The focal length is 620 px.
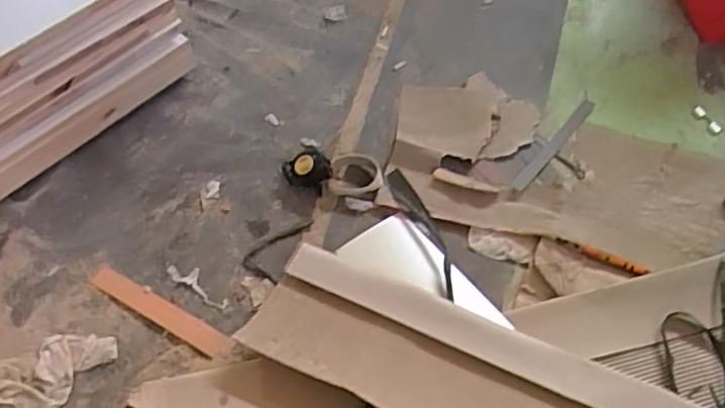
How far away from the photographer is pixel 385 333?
0.86 m

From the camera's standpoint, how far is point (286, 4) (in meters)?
1.26

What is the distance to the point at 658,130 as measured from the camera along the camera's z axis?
1099 millimetres

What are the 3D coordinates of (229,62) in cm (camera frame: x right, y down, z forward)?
(-25.7, -27.4, 120.0)

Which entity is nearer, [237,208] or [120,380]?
[120,380]

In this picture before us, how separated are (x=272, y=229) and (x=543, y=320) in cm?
44.5

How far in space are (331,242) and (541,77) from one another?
51.2cm

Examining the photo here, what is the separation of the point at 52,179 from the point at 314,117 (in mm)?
459

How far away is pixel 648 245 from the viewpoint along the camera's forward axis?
0.97 meters

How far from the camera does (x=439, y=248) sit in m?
0.98

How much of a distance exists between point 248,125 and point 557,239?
566 mm

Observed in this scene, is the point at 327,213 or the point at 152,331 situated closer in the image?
the point at 152,331

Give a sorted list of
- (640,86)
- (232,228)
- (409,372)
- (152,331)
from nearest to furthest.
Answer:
(409,372) < (152,331) < (232,228) < (640,86)

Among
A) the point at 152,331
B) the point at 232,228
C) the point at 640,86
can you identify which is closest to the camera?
the point at 152,331

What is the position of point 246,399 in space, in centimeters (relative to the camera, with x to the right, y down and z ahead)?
(-14.9, 25.1, 79.9)

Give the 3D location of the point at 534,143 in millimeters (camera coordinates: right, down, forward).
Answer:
(299, -104, 1080)

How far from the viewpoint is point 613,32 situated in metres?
1.21

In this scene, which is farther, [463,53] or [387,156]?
[463,53]

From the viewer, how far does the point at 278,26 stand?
122.7 cm

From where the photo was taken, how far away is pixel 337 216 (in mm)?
1016

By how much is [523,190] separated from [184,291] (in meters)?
0.57

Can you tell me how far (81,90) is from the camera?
102.8 centimetres

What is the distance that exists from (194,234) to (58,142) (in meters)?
0.28
